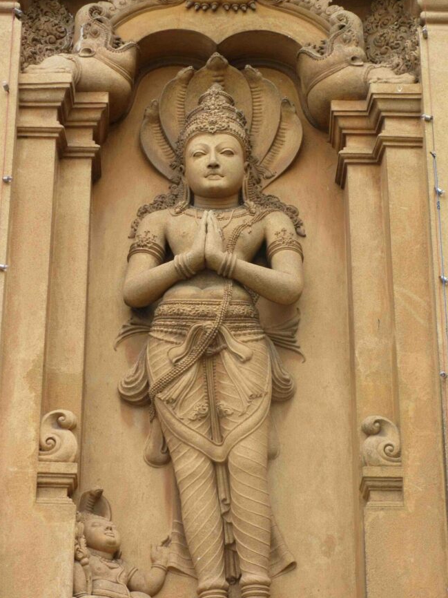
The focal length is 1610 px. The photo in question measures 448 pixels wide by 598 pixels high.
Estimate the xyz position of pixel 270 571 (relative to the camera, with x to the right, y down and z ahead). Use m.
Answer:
(0.27, 1.57, 9.30)

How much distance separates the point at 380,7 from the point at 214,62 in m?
1.19

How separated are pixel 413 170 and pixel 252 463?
208 cm

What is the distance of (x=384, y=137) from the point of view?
9.92 meters

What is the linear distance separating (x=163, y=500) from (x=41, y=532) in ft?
3.12

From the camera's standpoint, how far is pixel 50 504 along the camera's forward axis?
29.4ft

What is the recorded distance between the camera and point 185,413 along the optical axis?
31.0 feet

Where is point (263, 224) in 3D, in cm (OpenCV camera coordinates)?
(24, -47, 1001)

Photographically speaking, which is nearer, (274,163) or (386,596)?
(386,596)

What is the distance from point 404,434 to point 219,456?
108cm

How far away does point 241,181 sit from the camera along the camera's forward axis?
402 inches

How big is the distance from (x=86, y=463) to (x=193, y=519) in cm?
78

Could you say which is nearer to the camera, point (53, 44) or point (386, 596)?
point (386, 596)

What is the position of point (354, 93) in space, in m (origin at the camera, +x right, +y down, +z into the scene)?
(0.83, -1.31, 10.24)

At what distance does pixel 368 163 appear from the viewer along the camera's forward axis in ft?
33.3

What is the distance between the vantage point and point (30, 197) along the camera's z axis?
31.8 ft

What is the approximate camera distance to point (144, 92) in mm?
10856

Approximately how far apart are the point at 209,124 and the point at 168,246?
2.66 feet

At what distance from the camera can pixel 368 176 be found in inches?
398

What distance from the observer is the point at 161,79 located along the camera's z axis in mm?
10902
